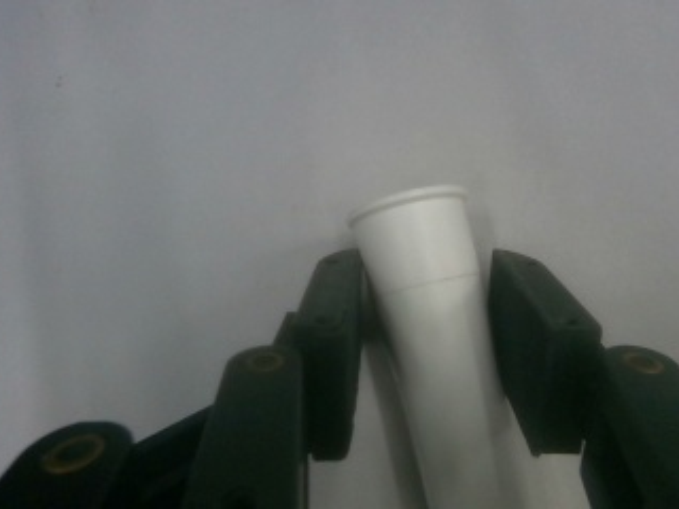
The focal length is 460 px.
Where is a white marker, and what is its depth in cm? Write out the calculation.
Location: (429, 308)
Edge pixels: (395, 360), (488, 341)
Size in pixels = sqrt((488 - 395)**2 + (360 - 341)**2) = 95 px
Physical size ~ 1.7 cm
Depth = focal length * physical size / size in pixels = 460 * 1.7 / 95 = 8.2 cm
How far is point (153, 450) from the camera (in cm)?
5.8
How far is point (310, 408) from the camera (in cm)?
6.7
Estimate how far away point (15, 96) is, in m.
0.122
